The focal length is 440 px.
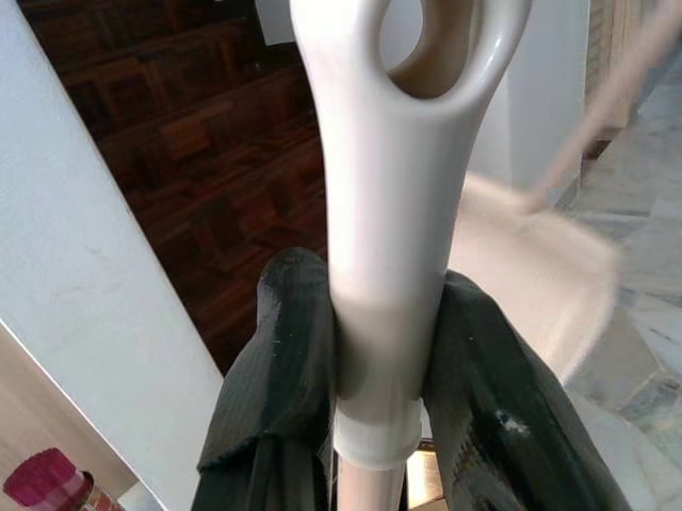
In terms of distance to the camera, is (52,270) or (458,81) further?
(52,270)

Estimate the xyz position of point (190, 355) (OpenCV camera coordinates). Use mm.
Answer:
(-198, 130, 543)

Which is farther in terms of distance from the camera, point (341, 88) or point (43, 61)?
point (43, 61)

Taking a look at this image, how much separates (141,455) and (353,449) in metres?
0.537

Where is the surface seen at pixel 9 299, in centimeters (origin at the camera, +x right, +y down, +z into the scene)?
(-31.1, 4.4, 39.5)

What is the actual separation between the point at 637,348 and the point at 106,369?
108.1 centimetres

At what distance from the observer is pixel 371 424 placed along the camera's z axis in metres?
0.091

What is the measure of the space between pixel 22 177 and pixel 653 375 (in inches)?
45.31

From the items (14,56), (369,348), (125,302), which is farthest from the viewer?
(125,302)

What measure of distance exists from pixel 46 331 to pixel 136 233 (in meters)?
0.128

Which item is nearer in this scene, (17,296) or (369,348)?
(369,348)

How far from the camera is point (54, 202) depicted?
0.403 meters

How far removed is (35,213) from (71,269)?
6.3cm

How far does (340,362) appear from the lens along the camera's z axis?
8.2 cm

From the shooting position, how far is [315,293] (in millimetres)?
78

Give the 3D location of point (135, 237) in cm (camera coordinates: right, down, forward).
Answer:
(-22.8, -1.5, 46.4)

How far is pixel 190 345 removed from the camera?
1.771 feet

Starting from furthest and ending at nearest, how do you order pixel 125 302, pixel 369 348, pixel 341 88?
pixel 125 302 → pixel 369 348 → pixel 341 88

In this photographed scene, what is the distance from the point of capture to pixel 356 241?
67 mm

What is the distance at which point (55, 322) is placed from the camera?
42.7 cm

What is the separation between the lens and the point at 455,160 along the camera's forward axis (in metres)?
0.063

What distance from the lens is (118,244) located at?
45.3cm
